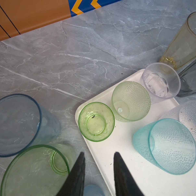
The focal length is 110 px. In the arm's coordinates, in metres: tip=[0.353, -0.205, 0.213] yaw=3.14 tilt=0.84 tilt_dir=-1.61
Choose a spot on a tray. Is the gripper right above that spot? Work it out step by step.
Tray: pixel (167, 183)
Spot straight below the gripper: (95, 148)
Gap right in the image ≈ 0.171 m
Gap up in the image ≈ -0.075 m
Image right, in the arm's axes = (cos(yaw), sin(yaw)) = (cos(3.14), sin(3.14)) = (-1.000, 0.002)
Image up, in the arm's axes = (-sin(yaw), cos(yaw)) = (-0.002, -1.000)
Move = gap right * image right + gap up * image up = 0.171 * (-1.000, 0.002) + (-0.075) * (-0.002, -1.000) = (-0.171, 0.075) m
New position = tip + move = (0.353, -0.205) + (-0.171, 0.075) = (0.182, -0.130) m
Distance to move = sqrt((-0.171)^2 + 0.075^2) = 0.187 m
Lined up (within 0.02 m)? 0.187 >= 0.02, so no
